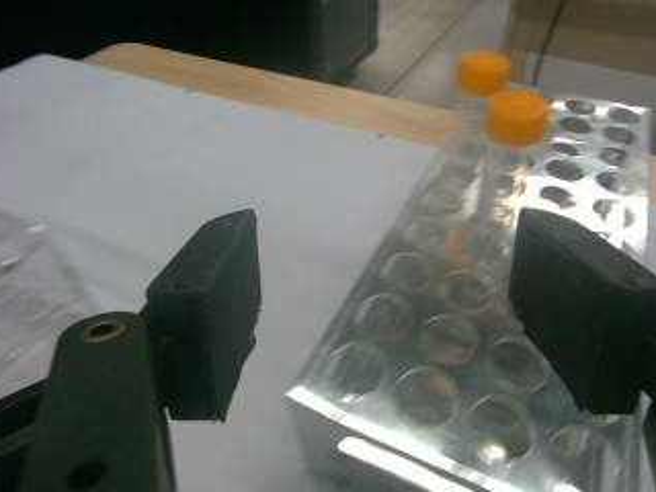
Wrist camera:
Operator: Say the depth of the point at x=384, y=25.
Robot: 2401 millimeters
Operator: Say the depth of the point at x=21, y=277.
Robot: 251 millimeters
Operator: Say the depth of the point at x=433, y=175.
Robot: 218 millimeters
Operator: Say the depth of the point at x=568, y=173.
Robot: 211 millimeters
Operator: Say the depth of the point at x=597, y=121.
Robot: 242 millimeters
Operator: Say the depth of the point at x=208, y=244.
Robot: 86 millimeters
